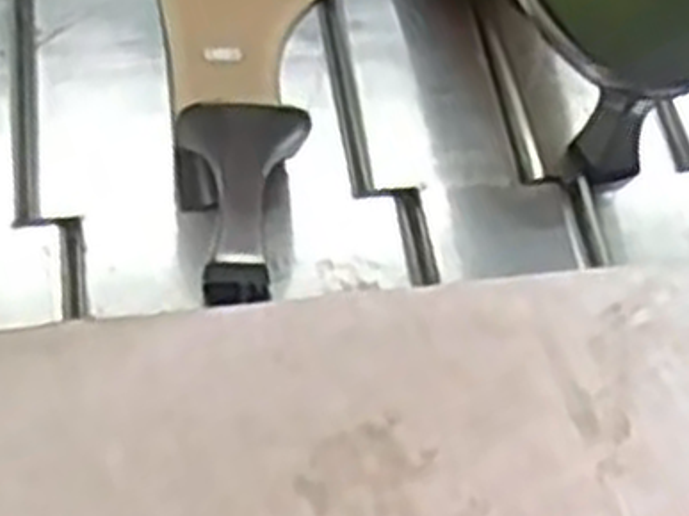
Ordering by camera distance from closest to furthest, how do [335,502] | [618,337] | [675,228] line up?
[335,502] < [618,337] < [675,228]

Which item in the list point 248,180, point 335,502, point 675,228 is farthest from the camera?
point 675,228

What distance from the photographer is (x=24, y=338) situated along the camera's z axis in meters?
0.419

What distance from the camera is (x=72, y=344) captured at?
41.8cm

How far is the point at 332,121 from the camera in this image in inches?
21.42

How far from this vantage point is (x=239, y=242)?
1.576 ft

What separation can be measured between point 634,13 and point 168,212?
0.181 m

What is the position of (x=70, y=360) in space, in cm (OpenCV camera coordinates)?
(-8.3, 3.1, 41.3)

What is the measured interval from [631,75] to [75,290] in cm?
20.9

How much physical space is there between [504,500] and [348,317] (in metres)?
0.073

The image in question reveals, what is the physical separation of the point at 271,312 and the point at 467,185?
130 millimetres

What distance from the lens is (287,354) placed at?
0.420 metres

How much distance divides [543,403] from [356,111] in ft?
0.558

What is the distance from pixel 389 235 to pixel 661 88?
0.112m

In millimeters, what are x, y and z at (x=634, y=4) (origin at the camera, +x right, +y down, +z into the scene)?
(96, -84, 461)

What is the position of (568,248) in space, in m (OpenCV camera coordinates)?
(0.083, -0.004, 0.520)

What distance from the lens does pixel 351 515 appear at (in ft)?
1.295

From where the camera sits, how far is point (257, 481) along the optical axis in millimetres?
394

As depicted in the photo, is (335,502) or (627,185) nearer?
(335,502)

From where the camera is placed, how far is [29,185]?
51.3 centimetres

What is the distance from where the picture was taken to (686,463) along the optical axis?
416 millimetres

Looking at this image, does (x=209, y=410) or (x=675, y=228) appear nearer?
(x=209, y=410)

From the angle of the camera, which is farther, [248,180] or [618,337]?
[248,180]
